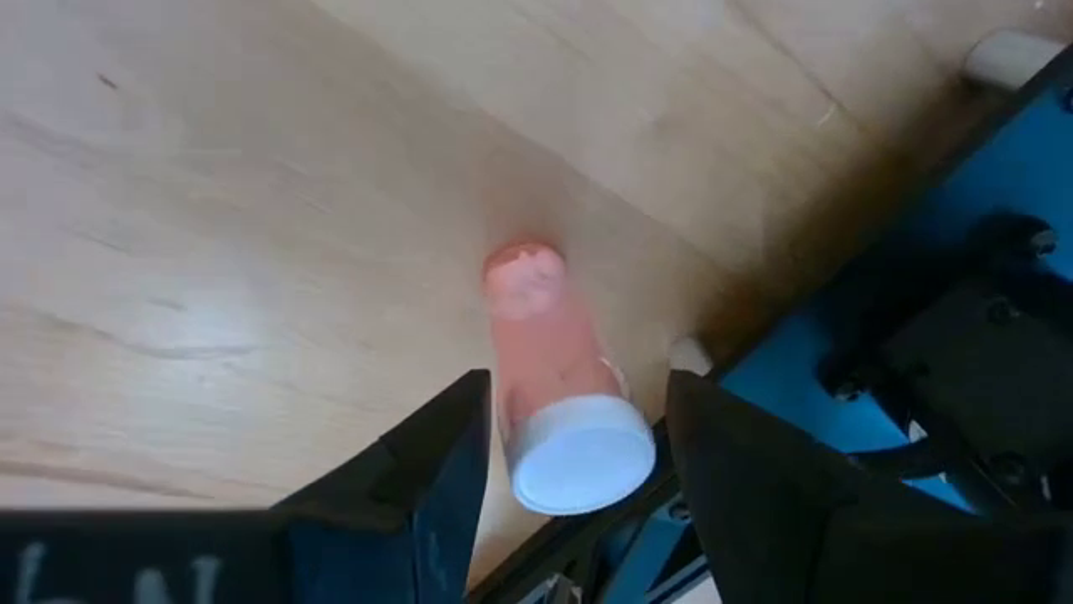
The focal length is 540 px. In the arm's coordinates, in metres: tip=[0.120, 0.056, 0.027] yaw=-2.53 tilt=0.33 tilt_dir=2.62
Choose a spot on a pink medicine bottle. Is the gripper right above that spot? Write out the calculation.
Pink medicine bottle: pixel (540, 363)
Spot straight below the gripper: (587, 391)
Offset right in the picture ≈ -0.008 m
Offset up in the picture ≈ 0.006 m
Picture right, in the arm's axes = (cos(yaw), sin(yaw)) = (cos(-2.53), sin(-2.53)) = (-0.819, -0.574)
Picture up, in the arm's axes = (-sin(yaw), cos(yaw)) = (0.574, -0.819)
Move = offset right × picture right + offset up × picture up = -0.008 × (-0.819, -0.574) + 0.006 × (0.574, -0.819) = (0.010, 0.000) m
Goal = tip + move = (0.120, 0.056) + (0.010, 0.000) = (0.130, 0.056) m
Length of the move = √(0.010² + 0.000²) = 0.010 m
Lined up (within 0.02 m)? 0.010 < 0.02, so yes
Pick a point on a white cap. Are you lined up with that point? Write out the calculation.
White cap: pixel (580, 460)
Spot straight below the gripper: (587, 391)
Offset right in the picture ≈ -0.006 m
Offset up in the picture ≈ 0.004 m
Picture right, in the arm's axes = (cos(yaw), sin(yaw)) = (cos(-2.53), sin(-2.53)) = (-0.819, -0.574)
Picture up, in the arm's axes = (-sin(yaw), cos(yaw)) = (0.574, -0.819)
Move = offset right × picture right + offset up × picture up = -0.006 × (-0.819, -0.574) + 0.004 × (0.574, -0.819) = (0.007, 0.000) m
Goal = tip + move = (0.120, 0.056) + (0.007, 0.000) = (0.127, 0.056) m
Length of the move = √(0.007² + 0.000²) = 0.007 m
Lined up (within 0.02 m)? 0.007 < 0.02, so yes
